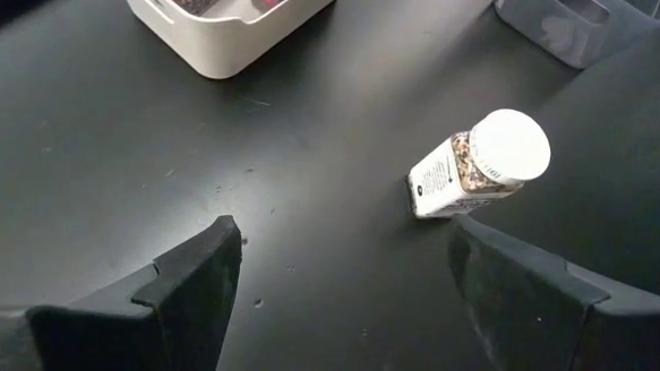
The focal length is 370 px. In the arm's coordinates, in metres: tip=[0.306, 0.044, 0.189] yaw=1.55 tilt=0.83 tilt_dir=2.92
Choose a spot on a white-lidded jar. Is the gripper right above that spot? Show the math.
White-lidded jar: pixel (476, 167)
Spot straight below the gripper: (273, 304)
Error right in the picture ≈ 0.109 m
Error up in the picture ≈ 0.069 m
Picture right, in the arm's axes = (cos(yaw), sin(yaw)) = (cos(1.55), sin(1.55)) = (0.021, 1.000)
Picture up, in the arm's axes = (-sin(yaw), cos(yaw)) = (-1.000, 0.021)
Move = error right · picture right + error up · picture up = 0.109 · (0.021, 1.000) + 0.069 · (-1.000, 0.021) = (-0.067, 0.110) m
New position = tip + move = (0.306, 0.044) + (-0.067, 0.110) = (0.239, 0.154) m
Distance to move = √((-0.067)² + 0.110²) = 0.129 m
Lined up (within 0.02 m)? 0.129 ≥ 0.02, so no
